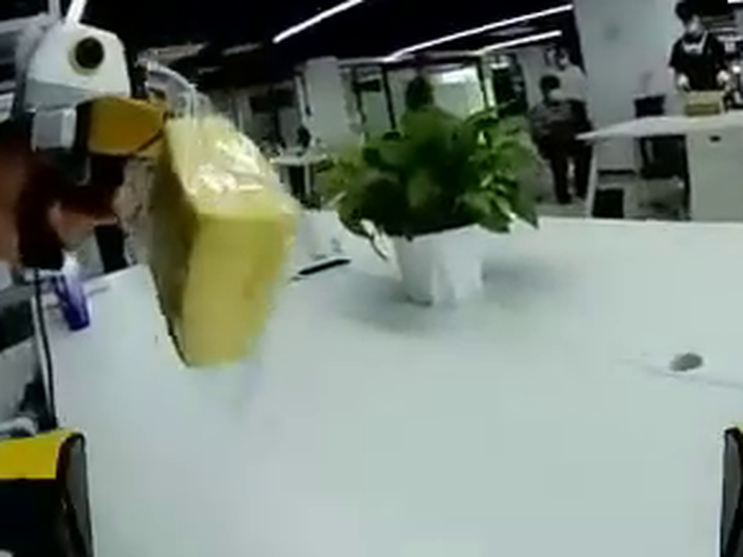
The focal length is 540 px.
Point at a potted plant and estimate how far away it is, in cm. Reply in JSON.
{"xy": [438, 181], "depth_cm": 81.6}
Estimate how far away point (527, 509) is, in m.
0.379
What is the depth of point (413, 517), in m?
0.398
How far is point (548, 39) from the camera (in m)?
5.542
